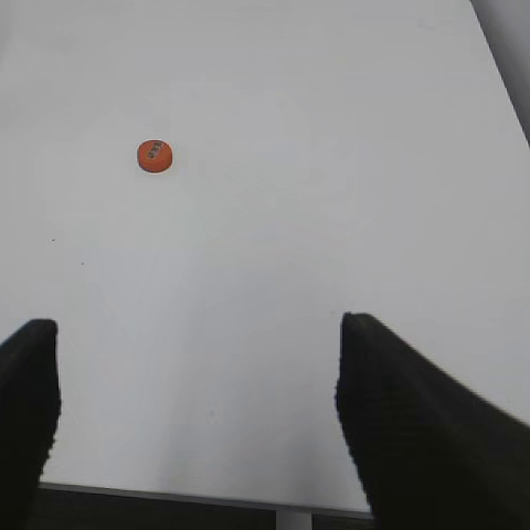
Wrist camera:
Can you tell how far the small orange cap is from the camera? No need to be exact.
45 cm.
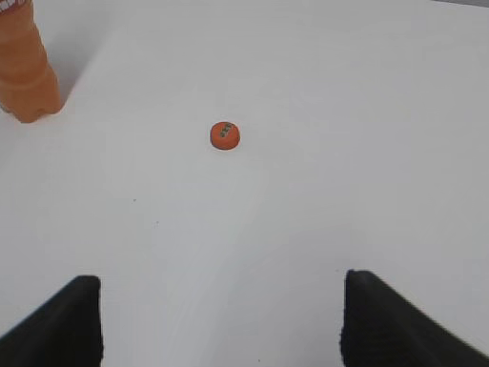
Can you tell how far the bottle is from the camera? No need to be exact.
40 cm.
